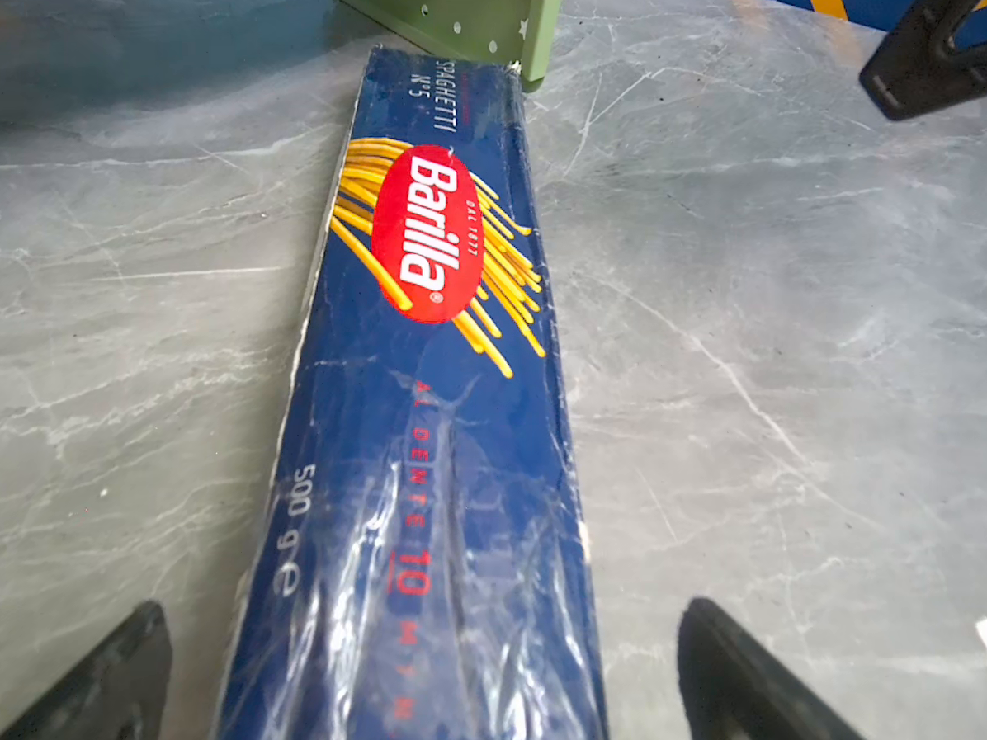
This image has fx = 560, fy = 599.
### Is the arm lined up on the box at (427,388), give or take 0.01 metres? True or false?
False

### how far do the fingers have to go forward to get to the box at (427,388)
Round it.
4 centimetres

